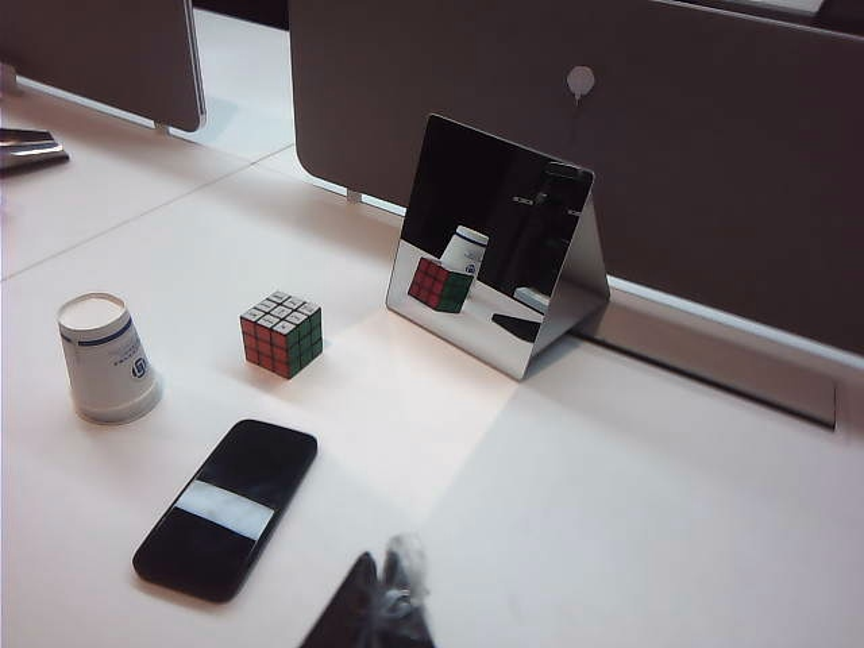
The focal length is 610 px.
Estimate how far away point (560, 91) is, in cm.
70.6
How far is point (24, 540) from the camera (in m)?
0.46
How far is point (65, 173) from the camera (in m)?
0.92
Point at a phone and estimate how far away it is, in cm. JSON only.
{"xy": [226, 508], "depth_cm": 48.6}
